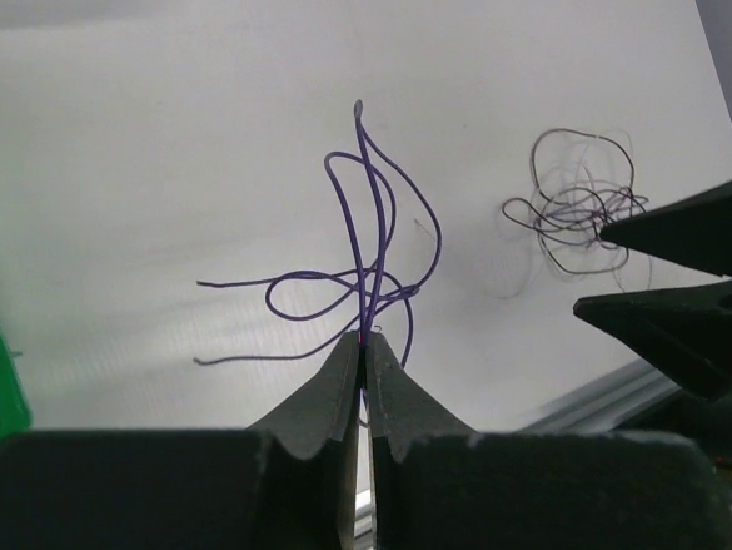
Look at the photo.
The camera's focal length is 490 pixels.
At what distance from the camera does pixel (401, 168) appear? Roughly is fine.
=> 41 cm
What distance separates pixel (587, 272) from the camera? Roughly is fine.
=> 47 cm
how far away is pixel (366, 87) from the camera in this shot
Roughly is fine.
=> 41 cm
